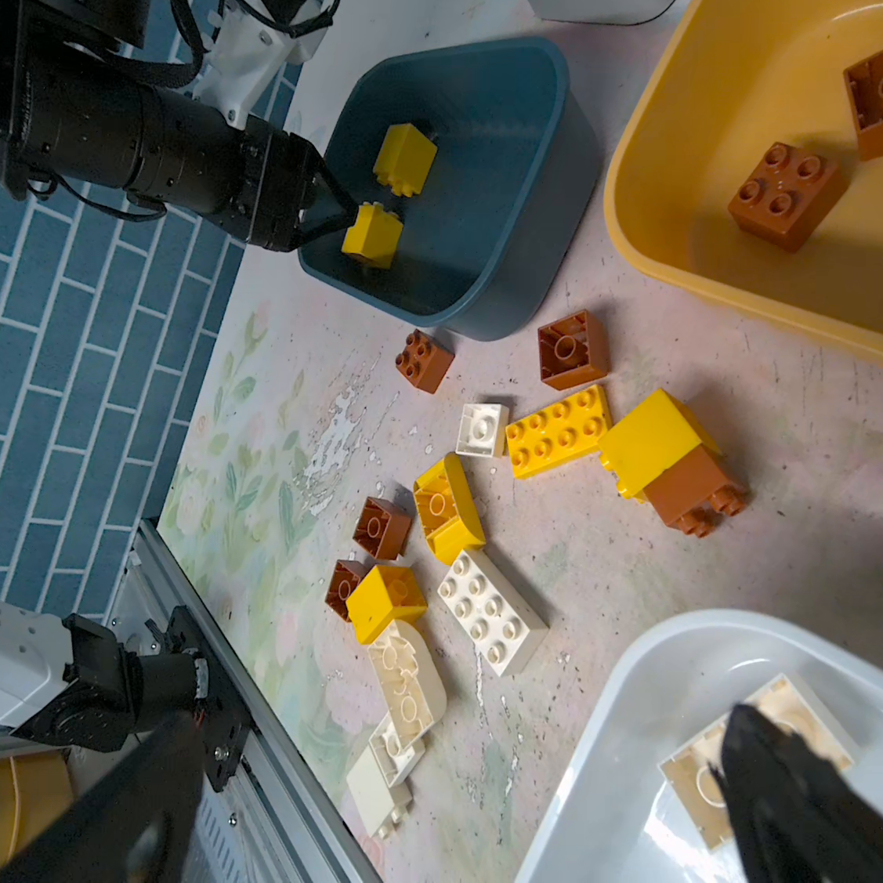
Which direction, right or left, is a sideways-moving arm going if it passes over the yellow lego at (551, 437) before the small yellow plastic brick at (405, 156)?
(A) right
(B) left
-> B
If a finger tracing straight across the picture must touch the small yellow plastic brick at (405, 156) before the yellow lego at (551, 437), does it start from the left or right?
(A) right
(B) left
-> B
